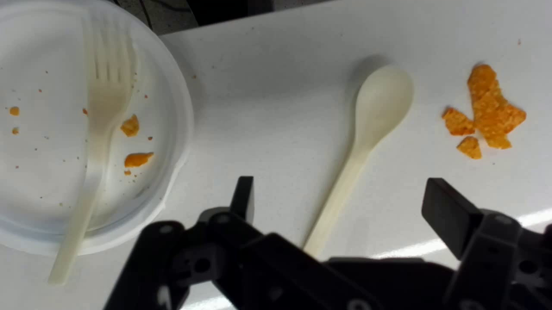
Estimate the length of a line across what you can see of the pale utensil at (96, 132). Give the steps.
Real size: about 12.9 cm
Edges: (81, 242), (112, 22)
Size in pixels = sqrt((112 - 81)^2 + (242 - 22)^2) = 222 px
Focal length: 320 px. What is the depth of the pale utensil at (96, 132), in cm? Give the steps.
Depth = focal length * real size / size in pixels = 320 * 12.9 / 222 = 18.6 cm
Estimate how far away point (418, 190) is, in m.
0.218
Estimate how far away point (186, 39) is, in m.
0.195
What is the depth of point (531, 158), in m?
0.223
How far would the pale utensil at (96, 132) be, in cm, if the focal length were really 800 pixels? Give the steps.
Depth = focal length * real size / size in pixels = 800 * 12.9 / 222 = 46.5 cm
